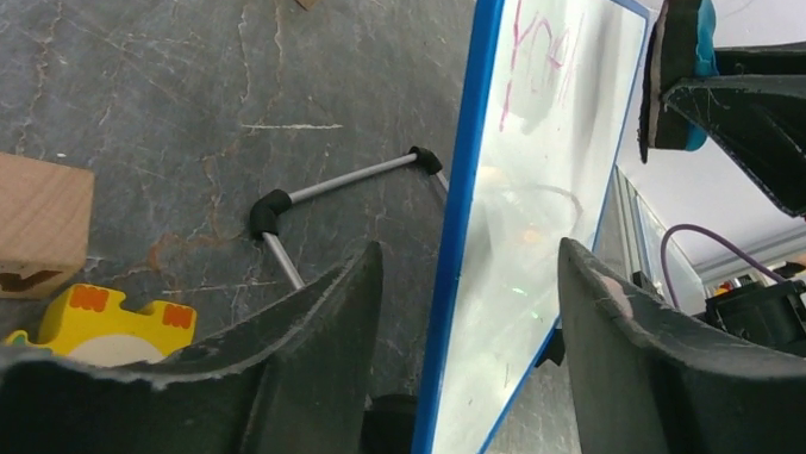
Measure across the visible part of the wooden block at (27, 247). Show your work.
Physical size: about 3.9 cm
Opposite edges: (27, 159), (27, 297)
Apparent size = 297 - 159 = 138 px
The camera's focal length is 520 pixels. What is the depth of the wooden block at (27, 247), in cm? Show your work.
Distance = focal length * physical size / apparent size = 520 * 3.9 / 138 = 14.7 cm
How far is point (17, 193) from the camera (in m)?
0.133
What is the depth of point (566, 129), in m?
0.198
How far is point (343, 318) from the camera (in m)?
0.102
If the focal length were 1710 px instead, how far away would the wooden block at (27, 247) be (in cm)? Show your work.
Distance = focal length * physical size / apparent size = 1710 * 3.9 / 138 = 48.3 cm
